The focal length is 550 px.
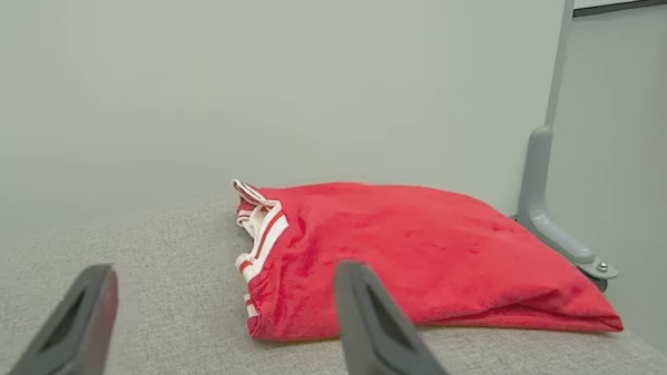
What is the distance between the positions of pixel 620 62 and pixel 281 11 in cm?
234.9

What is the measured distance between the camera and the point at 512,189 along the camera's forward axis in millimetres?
1050

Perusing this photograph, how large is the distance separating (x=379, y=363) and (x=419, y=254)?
279 mm

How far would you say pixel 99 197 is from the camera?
73.3 centimetres

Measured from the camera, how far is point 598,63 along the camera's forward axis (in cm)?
269.5

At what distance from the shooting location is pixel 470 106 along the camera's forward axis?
94.3cm

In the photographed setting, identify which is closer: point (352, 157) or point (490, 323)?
point (490, 323)

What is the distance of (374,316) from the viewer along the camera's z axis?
9.6 cm

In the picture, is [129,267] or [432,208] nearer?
[129,267]

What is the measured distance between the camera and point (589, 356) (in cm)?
31.5

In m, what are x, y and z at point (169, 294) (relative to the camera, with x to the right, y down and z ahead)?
(-0.104, 0.069, 0.342)

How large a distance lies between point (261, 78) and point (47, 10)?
0.954 ft

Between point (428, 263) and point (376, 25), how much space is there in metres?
0.54

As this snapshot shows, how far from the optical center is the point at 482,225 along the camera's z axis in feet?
1.37

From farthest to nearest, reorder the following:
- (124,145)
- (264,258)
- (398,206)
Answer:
(124,145) > (398,206) > (264,258)

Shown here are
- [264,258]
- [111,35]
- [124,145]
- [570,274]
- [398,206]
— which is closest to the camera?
[264,258]

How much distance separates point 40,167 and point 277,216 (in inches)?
19.28

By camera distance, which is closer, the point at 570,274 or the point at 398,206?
the point at 570,274

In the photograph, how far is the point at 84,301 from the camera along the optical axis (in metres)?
0.09

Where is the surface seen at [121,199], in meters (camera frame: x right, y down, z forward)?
(-0.297, 0.016, 0.746)

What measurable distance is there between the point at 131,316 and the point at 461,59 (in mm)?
712

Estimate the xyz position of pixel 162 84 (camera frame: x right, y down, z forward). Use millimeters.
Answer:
(-225, -139, 718)

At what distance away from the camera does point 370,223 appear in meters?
0.38
